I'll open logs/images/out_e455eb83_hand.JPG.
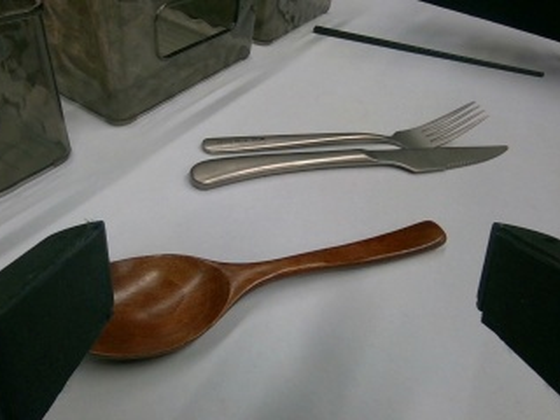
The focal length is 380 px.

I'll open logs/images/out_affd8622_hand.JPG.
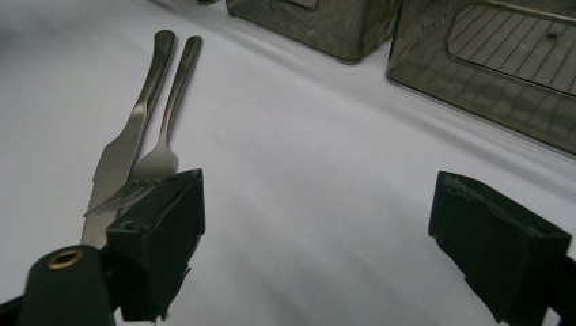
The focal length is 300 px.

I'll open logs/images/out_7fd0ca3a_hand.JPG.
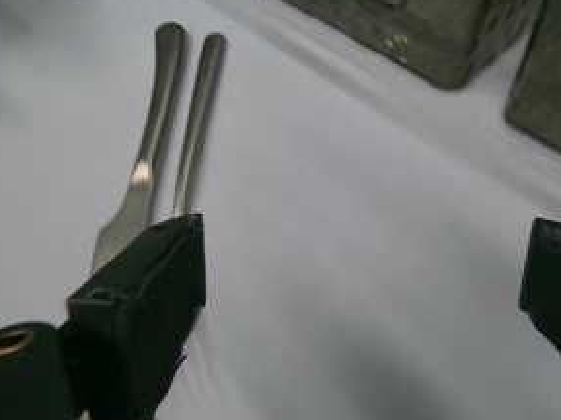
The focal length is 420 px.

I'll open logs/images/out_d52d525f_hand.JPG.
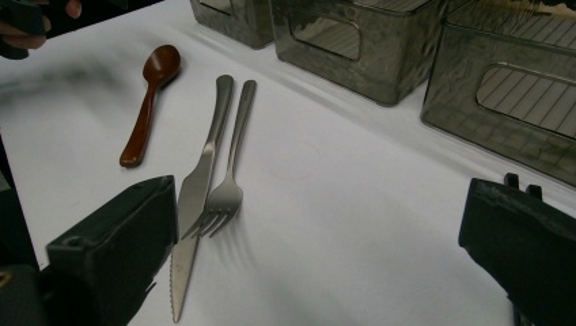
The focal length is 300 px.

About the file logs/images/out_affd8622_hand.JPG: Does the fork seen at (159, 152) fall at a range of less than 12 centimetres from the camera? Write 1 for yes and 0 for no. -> 0
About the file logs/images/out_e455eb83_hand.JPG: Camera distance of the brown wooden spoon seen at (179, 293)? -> 14.8 centimetres
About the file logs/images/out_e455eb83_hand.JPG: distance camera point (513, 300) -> 7.9 centimetres
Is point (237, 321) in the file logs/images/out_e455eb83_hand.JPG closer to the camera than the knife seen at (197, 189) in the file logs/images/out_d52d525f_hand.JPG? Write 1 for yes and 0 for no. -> 1
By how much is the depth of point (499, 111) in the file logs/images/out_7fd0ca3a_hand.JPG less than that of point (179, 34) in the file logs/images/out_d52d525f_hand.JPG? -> 22.1 centimetres
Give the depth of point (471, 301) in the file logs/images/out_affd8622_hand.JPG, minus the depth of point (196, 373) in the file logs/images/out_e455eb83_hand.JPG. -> -2.4 centimetres
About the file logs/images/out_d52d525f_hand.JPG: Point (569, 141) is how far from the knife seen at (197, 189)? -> 22.6 centimetres
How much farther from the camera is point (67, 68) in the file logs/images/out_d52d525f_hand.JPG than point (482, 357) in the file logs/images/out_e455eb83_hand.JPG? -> 21.3 centimetres
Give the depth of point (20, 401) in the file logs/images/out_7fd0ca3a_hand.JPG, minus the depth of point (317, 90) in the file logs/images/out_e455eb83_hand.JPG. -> -25.2 centimetres
